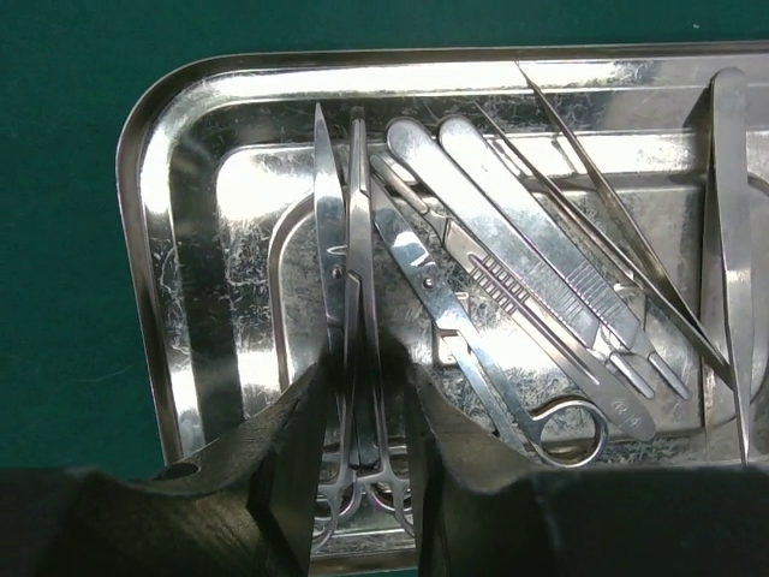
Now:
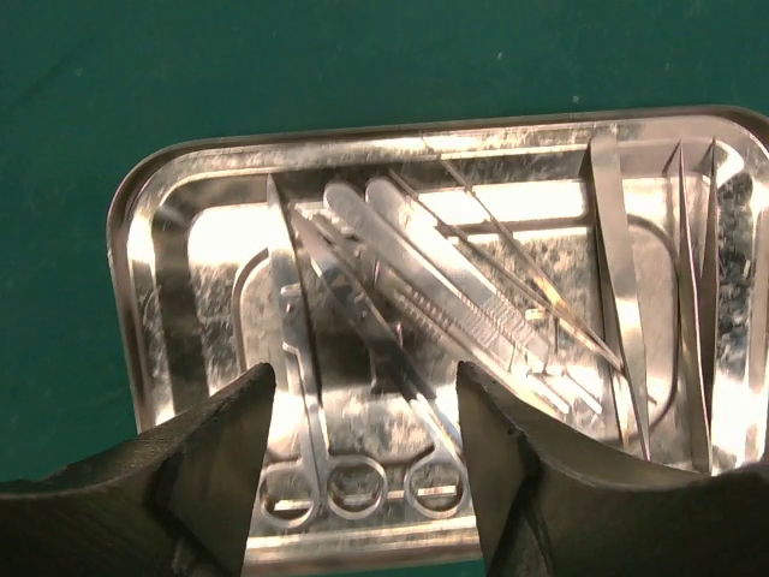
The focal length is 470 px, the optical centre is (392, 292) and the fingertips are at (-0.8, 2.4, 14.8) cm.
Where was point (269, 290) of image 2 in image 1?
[314, 250]
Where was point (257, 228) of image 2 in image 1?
[301, 172]
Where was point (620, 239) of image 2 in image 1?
[737, 200]
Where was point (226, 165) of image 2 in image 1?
[265, 89]
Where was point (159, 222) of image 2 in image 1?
[180, 161]
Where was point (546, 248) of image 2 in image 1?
[644, 209]
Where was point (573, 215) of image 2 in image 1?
[679, 171]
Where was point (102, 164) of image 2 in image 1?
[104, 83]
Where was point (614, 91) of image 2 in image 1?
[742, 17]
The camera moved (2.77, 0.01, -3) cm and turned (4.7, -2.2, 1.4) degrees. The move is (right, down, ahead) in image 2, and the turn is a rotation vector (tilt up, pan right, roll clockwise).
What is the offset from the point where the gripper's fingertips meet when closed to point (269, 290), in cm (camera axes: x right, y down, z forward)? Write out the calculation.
Same point in image 1: (314, 250)
Lens distortion: small
Corrected for the turn = (314, 250) rotated by (-4.7, 2.2, -1.4) degrees = (332, 290)
Disparity in x = 332 - 269 = 63 px
Pixels from centre = 332 - 392 = -60 px
Depth = (focal length · move right - pixels from centre · move ahead) / disparity = (470 · 2.77 - (-60) · (-3)) / 63 = (1301.9 - 180) / 63 = 1121.9 / 63 = 17.8 cm
Right of the camera = (x - centre x) · depth / focal length = (269 - 392) · 17.8 / 470 = -4.7 cm
Down from the camera = (y - centre y) · depth / focal length = (290 - 292) · 17.8 / 470 = -0.1 cm
Offset = (right, down, depth) - fingertips = (-4.7, -0.1, 17.8) - (-0.8, 2.4, 14.8) = (-3.9, -2.5, 3.0) cm
Between the fingers? no
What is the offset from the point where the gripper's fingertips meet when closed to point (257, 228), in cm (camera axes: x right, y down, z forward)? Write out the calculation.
Same point in image 1: (301, 172)
Lens distortion: small
Corrected for the turn = (301, 172) rotated by (-4.7, 2.2, -1.4) degrees = (319, 215)
Disparity in x = 319 - 257 = 62 px
Pixels from centre = 319 - 392 = -73 px
Depth = (focal length · move right - pixels from centre · move ahead) / disparity = (470 · 2.77 - (-73) · (-3)) / 62 = (1301.9 - 219) / 62 = 1082.9 / 62 = 17.5 cm
Right of the camera = (x - centre x) · depth / focal length = (257 - 392) · 17.5 / 470 = -5.0 cm
Down from the camera = (y - centre y) · depth / focal length = (228 - 292) · 17.5 / 470 = -2.4 cm
Offset = (right, down, depth) - fingertips = (-5.0, -2.4, 17.5) - (-0.8, 2.4, 14.8) = (-4.2, -4.8, 2.7) cm
Between the fingers? no
